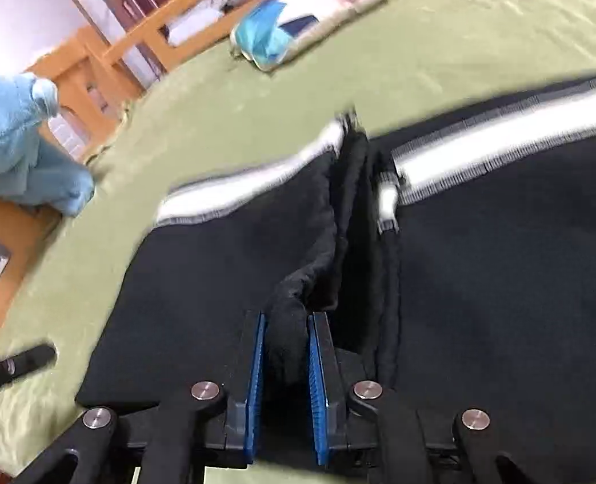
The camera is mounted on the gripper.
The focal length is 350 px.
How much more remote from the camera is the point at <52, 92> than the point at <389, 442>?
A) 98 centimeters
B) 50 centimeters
B

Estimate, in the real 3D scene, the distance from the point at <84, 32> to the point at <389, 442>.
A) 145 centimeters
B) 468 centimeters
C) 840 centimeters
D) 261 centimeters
A

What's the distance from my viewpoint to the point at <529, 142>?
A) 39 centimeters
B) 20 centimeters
B

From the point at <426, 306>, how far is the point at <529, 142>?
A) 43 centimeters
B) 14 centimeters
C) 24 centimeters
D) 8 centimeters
B

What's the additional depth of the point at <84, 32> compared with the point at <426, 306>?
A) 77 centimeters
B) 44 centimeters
A

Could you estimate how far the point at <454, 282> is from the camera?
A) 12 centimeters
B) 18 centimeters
B

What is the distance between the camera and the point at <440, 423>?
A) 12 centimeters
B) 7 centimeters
B

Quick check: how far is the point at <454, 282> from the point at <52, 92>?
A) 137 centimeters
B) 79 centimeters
B

